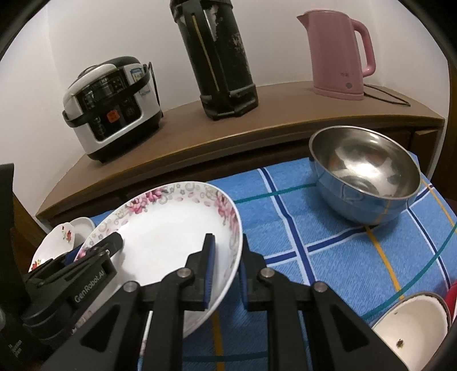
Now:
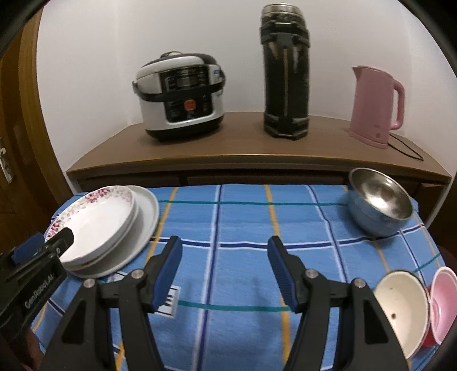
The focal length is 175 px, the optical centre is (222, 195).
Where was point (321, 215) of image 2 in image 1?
[279, 209]
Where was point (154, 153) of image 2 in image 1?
[94, 177]
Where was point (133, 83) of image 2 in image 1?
[63, 113]
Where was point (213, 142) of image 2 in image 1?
[146, 148]
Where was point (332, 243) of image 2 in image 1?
[297, 252]
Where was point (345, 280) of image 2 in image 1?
hidden
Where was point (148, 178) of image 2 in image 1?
[95, 205]
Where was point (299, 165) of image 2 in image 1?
[244, 146]
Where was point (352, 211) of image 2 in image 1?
[324, 196]
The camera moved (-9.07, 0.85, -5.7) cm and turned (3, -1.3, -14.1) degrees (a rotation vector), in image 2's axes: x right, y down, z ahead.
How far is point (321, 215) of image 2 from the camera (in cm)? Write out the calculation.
Match in image 1: (279, 209)
Lens distortion: too large to triangulate
Estimated depth ≈ 23.1 cm
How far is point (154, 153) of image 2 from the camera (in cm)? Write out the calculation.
Match in image 1: (94, 177)
Lens distortion: too large to triangulate
Estimated depth ≈ 34.1 cm
